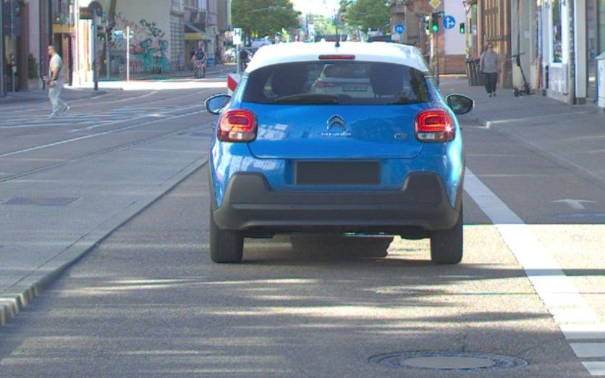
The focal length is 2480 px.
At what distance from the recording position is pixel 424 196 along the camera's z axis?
15675 mm

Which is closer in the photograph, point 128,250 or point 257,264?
point 257,264

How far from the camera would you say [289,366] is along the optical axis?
1199 centimetres

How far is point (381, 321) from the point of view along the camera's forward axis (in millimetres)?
13906

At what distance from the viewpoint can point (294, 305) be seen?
14.6m

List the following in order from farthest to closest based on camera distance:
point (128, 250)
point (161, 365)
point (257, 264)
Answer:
point (128, 250) > point (257, 264) > point (161, 365)

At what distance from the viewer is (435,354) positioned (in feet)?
41.3

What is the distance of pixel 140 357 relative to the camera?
41.2 feet

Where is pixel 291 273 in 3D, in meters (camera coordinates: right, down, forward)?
(-0.07, 0.55, 16.33)

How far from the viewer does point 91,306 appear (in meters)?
14.6

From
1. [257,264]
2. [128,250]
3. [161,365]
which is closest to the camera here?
[161,365]

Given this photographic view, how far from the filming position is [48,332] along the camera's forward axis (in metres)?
13.6

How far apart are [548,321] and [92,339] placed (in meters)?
2.61

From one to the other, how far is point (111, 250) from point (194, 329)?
453 centimetres

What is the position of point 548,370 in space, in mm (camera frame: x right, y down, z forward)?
(1213, 888, 12214)

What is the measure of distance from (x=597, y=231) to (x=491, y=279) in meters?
3.64

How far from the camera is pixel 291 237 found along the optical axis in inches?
635

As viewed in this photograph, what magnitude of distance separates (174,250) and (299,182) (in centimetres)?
267

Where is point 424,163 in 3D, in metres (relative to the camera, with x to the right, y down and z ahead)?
(0.77, -0.16, 15.70)

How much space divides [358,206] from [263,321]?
194 centimetres

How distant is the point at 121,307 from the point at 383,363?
2.74 m

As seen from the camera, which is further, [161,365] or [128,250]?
[128,250]
